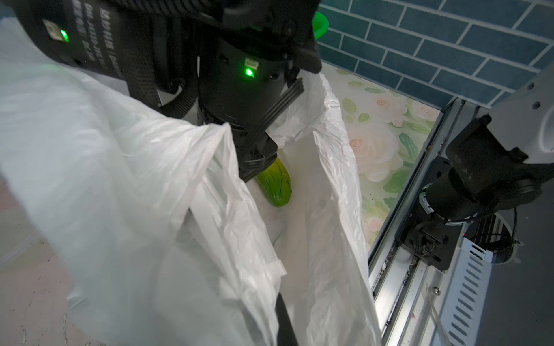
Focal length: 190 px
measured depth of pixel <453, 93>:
46.6 centimetres
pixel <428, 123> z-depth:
42.8 centimetres
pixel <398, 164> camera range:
37.2 centimetres
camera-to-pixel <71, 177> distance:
6.4 centimetres
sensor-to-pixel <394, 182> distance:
35.4 centimetres
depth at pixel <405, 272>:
28.4 centimetres
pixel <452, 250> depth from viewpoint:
28.7 centimetres
